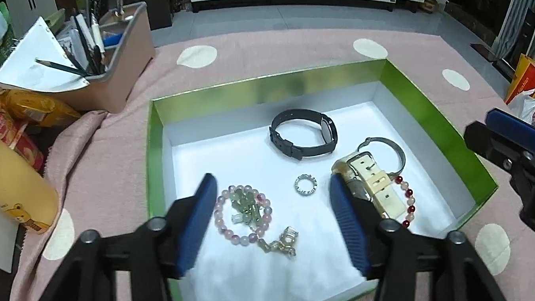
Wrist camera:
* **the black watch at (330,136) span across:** 0.07 metres.
